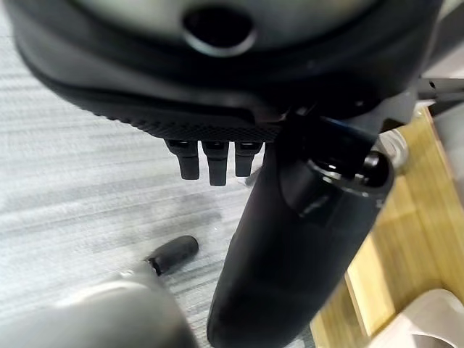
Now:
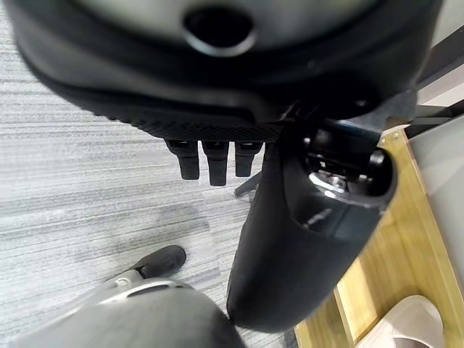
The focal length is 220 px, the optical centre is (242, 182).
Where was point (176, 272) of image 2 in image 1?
[189, 263]
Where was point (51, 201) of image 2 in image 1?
[67, 195]
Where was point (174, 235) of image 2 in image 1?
[186, 225]
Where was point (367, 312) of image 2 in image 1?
[383, 305]
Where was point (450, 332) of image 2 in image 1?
out of view
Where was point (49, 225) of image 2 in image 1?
[67, 217]
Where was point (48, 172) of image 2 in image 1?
[63, 167]
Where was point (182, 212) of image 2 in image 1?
[194, 203]
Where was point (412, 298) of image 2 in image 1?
[435, 292]
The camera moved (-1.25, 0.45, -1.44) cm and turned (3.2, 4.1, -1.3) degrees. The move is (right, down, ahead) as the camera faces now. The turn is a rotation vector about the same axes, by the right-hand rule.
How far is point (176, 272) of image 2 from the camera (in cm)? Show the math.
Same point in image 1: (189, 263)
Lens distortion: small
Corrected for the turn = (189, 263) rotated by (-3.2, -4.1, 1.3) degrees = (169, 278)
Parallax in x = 169 - 176 = -7 px, too small to triangulate
Depth ≈ 55.8 cm
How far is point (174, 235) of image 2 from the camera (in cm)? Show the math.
Same point in image 1: (186, 225)
Lens distortion: small
Corrected for the turn = (186, 225) rotated by (-3.2, -4.1, 1.3) degrees = (167, 237)
Parallax in x = 167 - 174 = -7 px, too small to triangulate
Depth ≈ 56.8 cm
